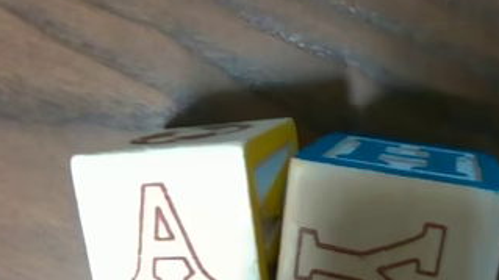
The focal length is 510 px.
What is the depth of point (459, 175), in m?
0.07
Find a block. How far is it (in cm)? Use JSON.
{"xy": [398, 207], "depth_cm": 6.7}
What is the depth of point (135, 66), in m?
0.11
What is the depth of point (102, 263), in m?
0.08
